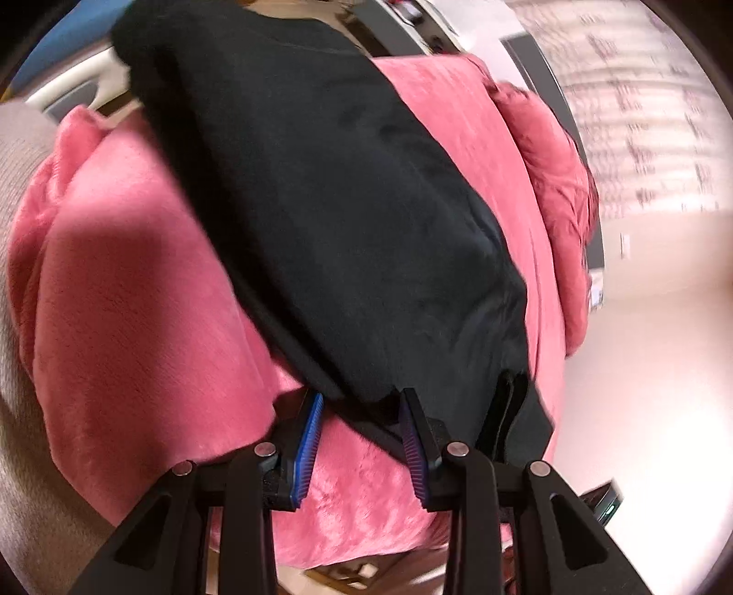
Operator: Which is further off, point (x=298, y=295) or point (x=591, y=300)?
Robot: Farther: point (x=591, y=300)
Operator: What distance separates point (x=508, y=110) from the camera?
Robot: About 75.7cm from the camera.
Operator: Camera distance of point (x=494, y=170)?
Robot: About 44.9cm from the camera.
